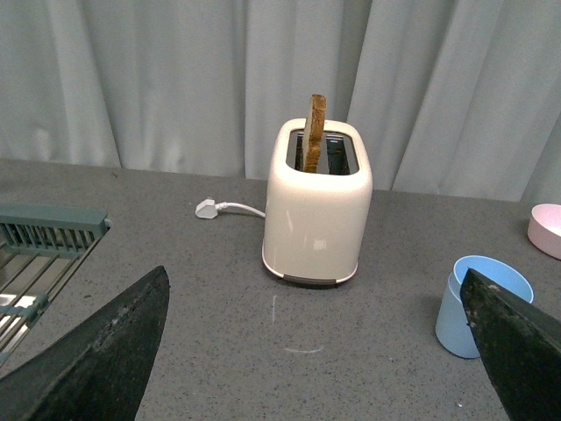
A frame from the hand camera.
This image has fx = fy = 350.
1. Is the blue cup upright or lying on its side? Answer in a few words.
It is upright.
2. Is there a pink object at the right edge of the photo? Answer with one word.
Yes
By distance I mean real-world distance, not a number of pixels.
3. How far is it from pixel <324, 333> over to pixel <285, 307>?
approx. 0.060 m
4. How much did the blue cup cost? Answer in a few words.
Can't tell from the photo.
5. Which is the far one, pixel <387, 351> or pixel <457, 31>?
pixel <457, 31>
